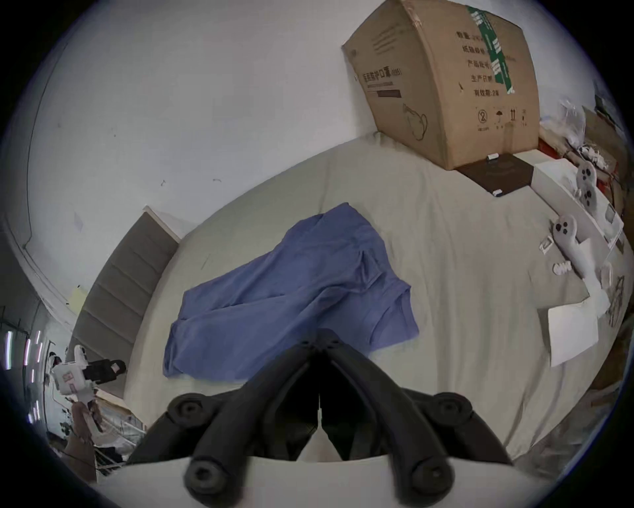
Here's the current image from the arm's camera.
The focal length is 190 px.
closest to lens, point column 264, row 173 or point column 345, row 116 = point column 345, row 116
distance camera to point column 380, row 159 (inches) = 22.5
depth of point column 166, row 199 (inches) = 37.3
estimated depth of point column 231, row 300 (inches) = 16.1
